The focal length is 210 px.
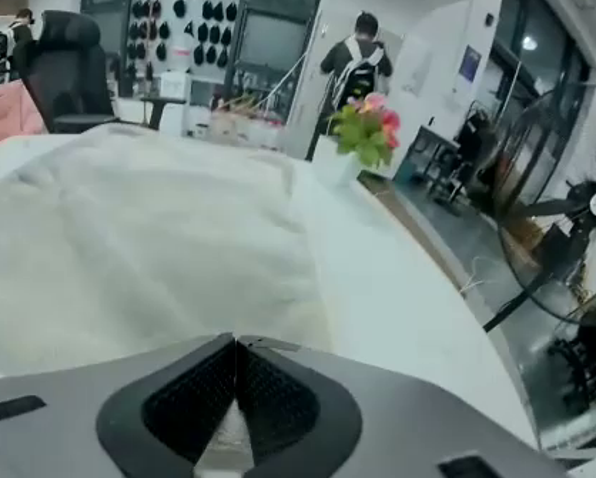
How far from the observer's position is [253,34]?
82.21 inches

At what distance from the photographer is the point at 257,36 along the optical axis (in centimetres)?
210.8

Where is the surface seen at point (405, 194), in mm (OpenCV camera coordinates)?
(1231, -482, 2425)

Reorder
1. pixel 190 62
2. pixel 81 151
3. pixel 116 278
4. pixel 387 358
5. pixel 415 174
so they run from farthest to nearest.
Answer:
pixel 415 174
pixel 190 62
pixel 81 151
pixel 387 358
pixel 116 278

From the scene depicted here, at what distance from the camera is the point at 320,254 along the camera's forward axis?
212 millimetres

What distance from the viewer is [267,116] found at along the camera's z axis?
8.514 ft

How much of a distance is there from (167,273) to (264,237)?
0.092 metres

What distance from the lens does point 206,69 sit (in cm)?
222.4

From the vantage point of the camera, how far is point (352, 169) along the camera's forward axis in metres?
0.334

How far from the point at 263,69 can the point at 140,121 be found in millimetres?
1837

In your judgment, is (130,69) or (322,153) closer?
(322,153)

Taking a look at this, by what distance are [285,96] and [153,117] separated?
2218 mm

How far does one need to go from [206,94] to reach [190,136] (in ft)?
2.198

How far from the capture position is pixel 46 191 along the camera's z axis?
120 mm

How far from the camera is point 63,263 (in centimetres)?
9.2

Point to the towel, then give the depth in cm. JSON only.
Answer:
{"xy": [136, 234], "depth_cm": 13.8}

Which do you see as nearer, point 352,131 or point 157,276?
point 157,276

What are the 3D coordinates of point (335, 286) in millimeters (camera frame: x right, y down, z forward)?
(32, 39, 186)
